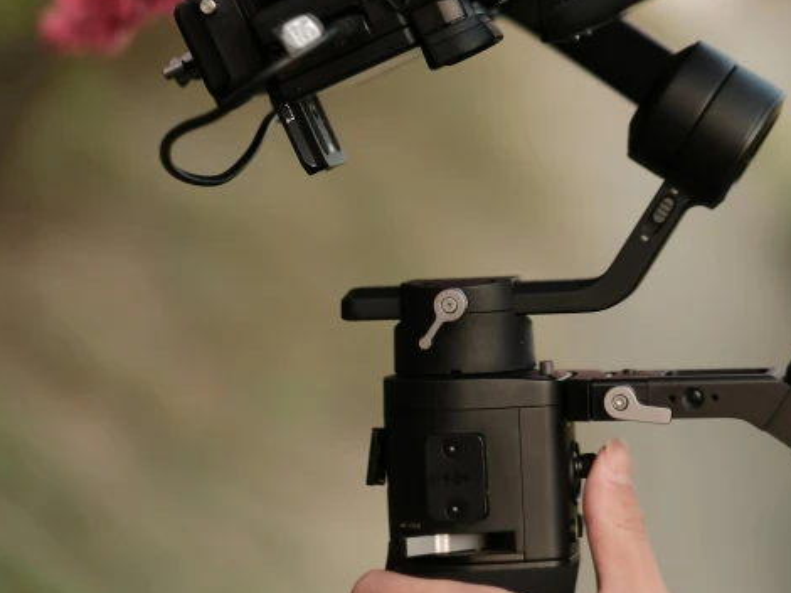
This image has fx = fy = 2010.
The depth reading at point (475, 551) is 632 mm.
